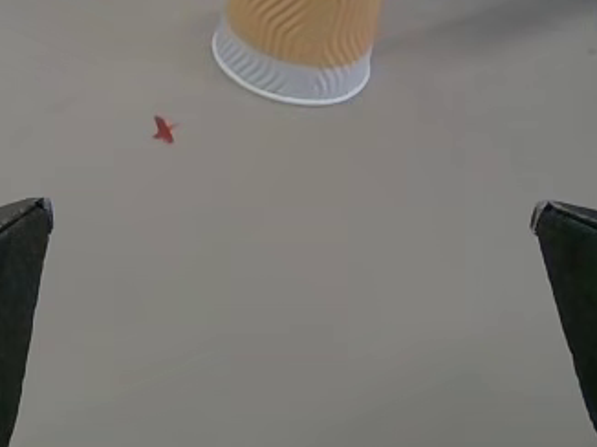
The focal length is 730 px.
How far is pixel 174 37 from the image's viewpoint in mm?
327

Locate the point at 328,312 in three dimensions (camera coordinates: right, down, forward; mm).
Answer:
(9, 28, 236)

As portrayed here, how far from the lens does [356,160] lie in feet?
0.955

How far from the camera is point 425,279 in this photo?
0.254m

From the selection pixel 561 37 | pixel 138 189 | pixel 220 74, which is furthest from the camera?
pixel 561 37

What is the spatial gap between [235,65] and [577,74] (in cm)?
17.3

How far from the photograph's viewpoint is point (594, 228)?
0.093 metres

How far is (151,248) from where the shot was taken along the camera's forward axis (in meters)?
0.239

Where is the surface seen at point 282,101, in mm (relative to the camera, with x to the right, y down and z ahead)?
(-7, -52, 309)

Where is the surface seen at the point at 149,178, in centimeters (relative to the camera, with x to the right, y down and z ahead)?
(-5.5, -1.6, 26.2)

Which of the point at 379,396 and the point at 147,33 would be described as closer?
the point at 379,396

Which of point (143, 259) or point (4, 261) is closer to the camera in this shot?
point (4, 261)

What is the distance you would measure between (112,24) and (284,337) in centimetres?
18.0

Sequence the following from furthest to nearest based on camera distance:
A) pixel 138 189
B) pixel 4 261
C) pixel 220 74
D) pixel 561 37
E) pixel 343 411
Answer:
pixel 561 37 > pixel 220 74 > pixel 138 189 > pixel 343 411 > pixel 4 261

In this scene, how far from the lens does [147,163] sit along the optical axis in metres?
0.266

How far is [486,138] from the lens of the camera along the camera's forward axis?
0.317m

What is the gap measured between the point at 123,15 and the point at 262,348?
0.189m

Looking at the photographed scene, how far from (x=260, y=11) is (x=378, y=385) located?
156 millimetres

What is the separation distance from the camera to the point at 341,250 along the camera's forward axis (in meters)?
0.256

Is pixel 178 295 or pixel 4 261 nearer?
pixel 4 261

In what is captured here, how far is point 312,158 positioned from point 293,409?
0.111 m

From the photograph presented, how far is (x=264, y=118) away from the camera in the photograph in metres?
0.299

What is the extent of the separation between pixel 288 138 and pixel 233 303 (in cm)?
8.8
